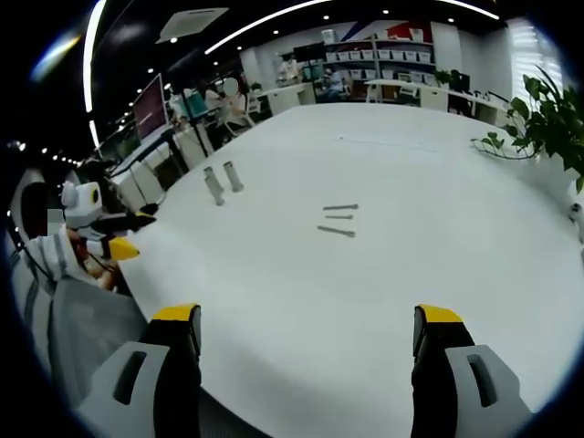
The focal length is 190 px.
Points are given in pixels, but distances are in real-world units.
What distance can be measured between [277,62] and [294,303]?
6059 millimetres

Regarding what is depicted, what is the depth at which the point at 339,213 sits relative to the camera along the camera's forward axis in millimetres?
280

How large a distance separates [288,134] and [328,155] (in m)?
0.252

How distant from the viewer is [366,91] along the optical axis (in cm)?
388.6

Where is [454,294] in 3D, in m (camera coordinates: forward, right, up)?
(0.152, 0.169, -0.079)

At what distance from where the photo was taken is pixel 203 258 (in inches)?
10.62

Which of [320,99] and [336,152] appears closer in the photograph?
[336,152]

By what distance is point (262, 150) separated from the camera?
54.7cm

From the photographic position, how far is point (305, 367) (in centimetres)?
14.3

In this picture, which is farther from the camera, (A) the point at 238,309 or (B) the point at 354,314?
(A) the point at 238,309

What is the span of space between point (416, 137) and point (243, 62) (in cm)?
604.5

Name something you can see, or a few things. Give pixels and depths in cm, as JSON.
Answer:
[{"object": "cotter pins", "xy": [339, 217], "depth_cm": 27.5}, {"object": "metal pins", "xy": [215, 185], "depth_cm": 38.5}]

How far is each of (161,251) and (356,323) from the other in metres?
0.360

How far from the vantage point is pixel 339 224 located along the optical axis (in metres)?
0.266

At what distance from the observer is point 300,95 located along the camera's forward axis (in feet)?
10.425

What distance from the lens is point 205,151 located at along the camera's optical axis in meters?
1.802

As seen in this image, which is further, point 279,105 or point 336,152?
point 279,105

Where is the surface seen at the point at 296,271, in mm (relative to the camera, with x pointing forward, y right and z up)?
(225, -6, -58)
